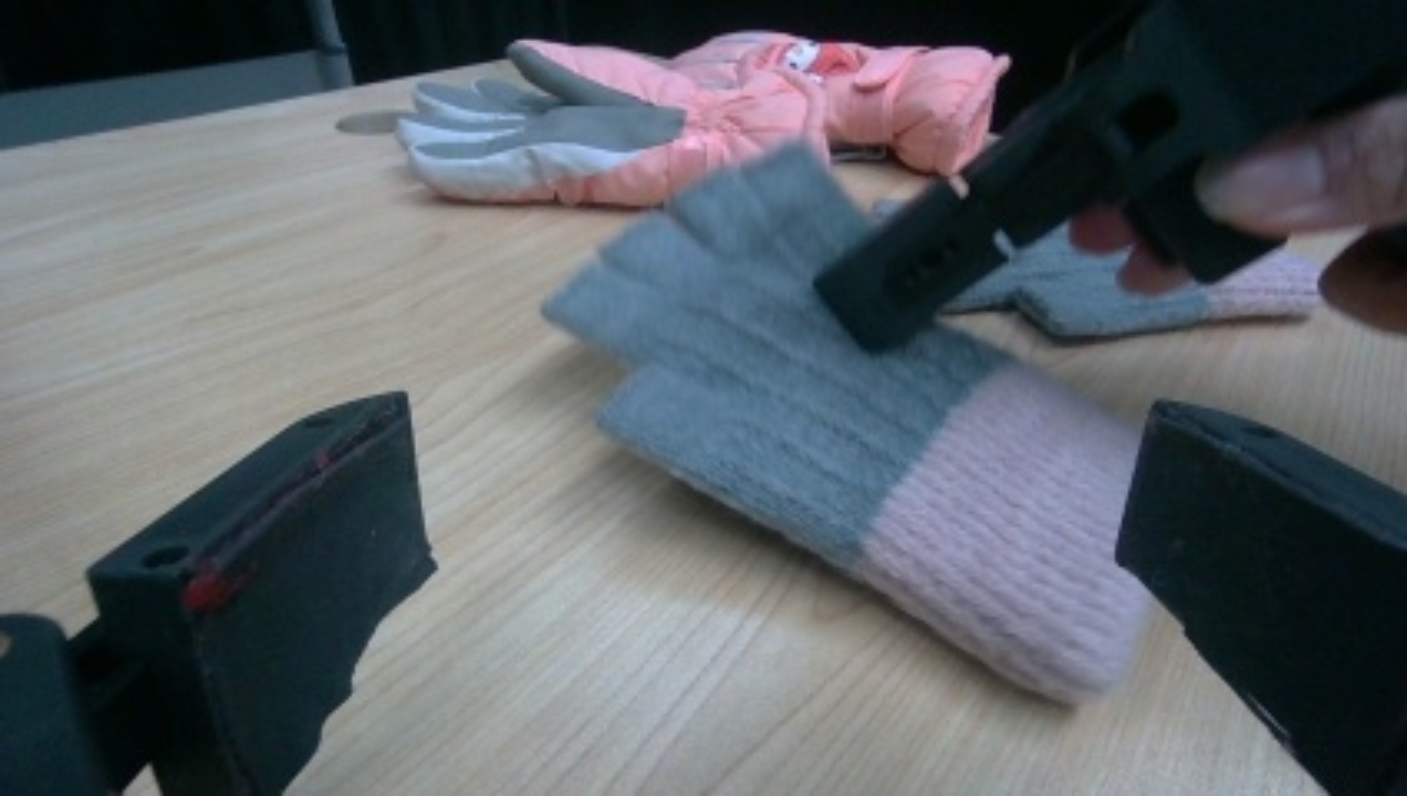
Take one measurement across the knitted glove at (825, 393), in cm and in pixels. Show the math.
Physical span ≈ 15.4 cm
Endpoints: (634, 229), (1130, 654)
Span in the image = √((1130 - 634)² + (654 - 229)²) = 653 px
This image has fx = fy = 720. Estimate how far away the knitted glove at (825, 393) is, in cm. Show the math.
Depth = focal length · physical span / span in the image = 720 · 15.4 / 653 = 17.0 cm
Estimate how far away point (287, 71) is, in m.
1.370
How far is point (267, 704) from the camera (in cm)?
6.3
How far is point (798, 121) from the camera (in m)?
0.305
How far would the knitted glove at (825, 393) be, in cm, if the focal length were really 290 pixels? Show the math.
Depth = focal length · physical span / span in the image = 290 · 15.4 / 653 = 6.8 cm
